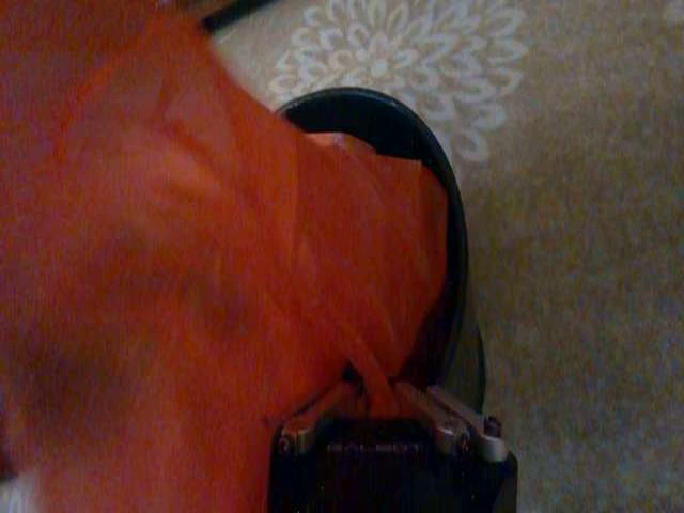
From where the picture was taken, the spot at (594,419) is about 35 cm away.
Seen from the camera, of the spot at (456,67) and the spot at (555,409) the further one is the spot at (456,67).
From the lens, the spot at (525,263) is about 42 cm away.
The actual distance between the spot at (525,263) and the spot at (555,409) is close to 13 cm.
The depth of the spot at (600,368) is 36 cm.
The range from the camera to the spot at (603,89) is 44 cm.
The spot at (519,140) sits 47 cm from the camera.
